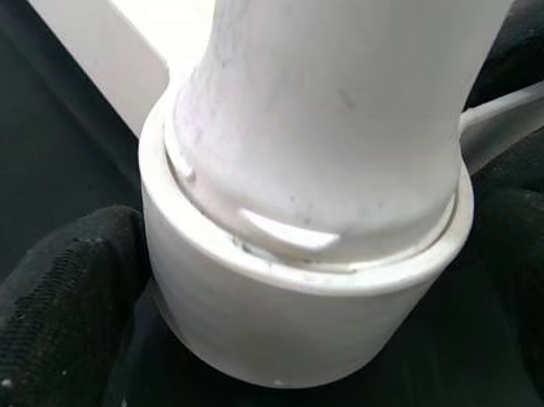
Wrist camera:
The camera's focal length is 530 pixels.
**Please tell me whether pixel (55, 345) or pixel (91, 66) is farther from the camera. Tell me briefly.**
My answer is pixel (91, 66).

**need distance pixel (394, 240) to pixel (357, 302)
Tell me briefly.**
Around 1.0 cm, point to point.

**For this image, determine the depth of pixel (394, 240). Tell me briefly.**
7.1 cm from the camera.

